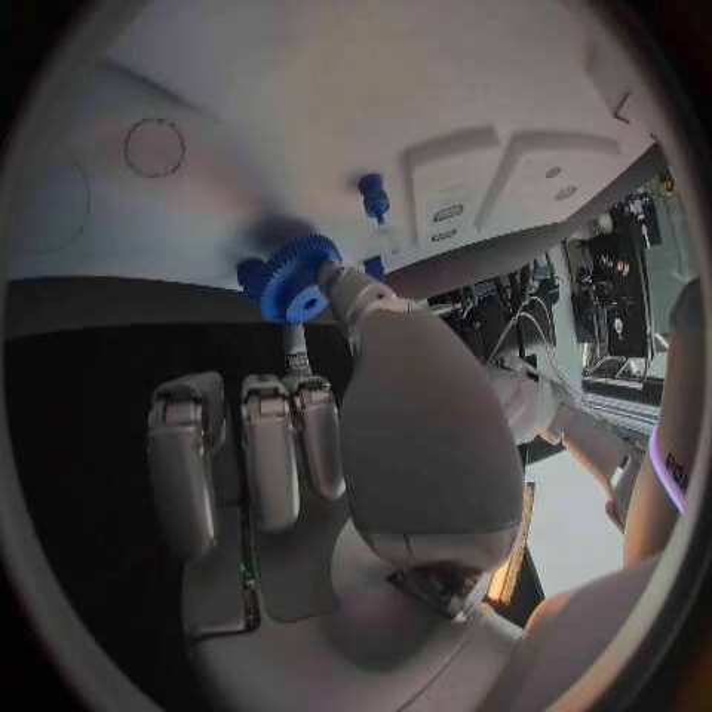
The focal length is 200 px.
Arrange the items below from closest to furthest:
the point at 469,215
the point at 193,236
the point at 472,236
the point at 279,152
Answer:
the point at 279,152 < the point at 193,236 < the point at 469,215 < the point at 472,236

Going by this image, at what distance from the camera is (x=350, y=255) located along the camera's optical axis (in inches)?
7.23

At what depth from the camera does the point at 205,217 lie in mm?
77

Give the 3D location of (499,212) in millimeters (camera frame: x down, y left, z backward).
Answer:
(-102, -132, -131)

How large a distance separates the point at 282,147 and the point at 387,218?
9.4cm

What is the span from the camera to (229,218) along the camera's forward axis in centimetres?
8.7

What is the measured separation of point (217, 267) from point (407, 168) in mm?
137

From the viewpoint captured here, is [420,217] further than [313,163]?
Yes

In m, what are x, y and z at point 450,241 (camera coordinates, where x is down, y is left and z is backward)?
(-0.098, -0.105, -0.182)

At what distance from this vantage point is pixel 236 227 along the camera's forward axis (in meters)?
0.096

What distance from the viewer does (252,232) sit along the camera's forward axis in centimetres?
10.6

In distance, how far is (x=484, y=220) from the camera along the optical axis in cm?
14.7

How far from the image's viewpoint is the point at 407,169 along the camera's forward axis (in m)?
0.087

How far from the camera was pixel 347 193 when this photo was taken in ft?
0.334

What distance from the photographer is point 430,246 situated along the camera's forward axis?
191 millimetres

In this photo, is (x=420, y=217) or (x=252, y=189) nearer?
(x=252, y=189)

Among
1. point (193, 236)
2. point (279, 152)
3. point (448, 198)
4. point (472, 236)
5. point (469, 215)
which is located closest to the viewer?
point (279, 152)

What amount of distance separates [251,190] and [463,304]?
5.066ft

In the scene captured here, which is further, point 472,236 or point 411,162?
point 472,236

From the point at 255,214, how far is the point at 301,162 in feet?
0.122

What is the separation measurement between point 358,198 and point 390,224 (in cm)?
4.6

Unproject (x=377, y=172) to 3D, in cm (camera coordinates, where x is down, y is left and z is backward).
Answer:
(-8.0, -1.5, -9.0)

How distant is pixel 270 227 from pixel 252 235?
0.040 ft
